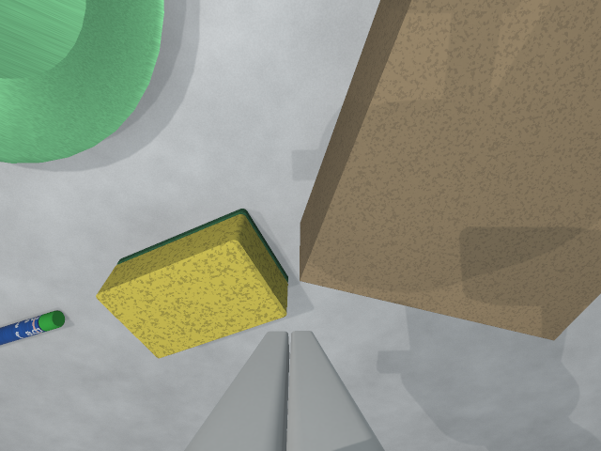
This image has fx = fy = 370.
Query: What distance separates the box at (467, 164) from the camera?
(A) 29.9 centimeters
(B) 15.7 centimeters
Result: B
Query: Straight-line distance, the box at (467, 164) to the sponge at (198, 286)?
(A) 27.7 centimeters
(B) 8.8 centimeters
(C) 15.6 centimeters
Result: C
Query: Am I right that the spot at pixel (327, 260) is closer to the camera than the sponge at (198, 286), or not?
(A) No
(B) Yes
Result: B
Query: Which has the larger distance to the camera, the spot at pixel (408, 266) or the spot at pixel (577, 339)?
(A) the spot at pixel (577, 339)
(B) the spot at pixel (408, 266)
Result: A
